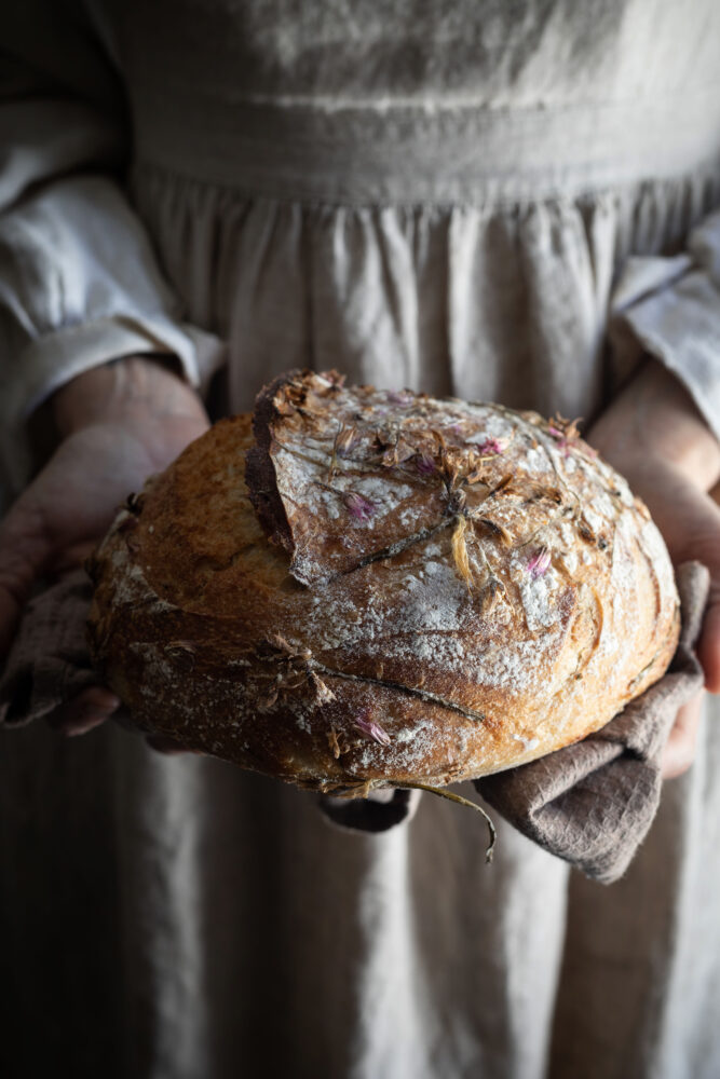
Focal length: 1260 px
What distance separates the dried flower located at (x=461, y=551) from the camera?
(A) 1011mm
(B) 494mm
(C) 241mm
B
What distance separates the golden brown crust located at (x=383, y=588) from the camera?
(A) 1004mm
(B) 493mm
B
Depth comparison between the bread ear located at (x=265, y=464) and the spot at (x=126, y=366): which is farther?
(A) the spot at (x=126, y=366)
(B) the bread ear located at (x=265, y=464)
A
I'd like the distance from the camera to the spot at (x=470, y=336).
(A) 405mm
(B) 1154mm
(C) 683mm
C
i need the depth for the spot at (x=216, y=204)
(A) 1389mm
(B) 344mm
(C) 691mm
C
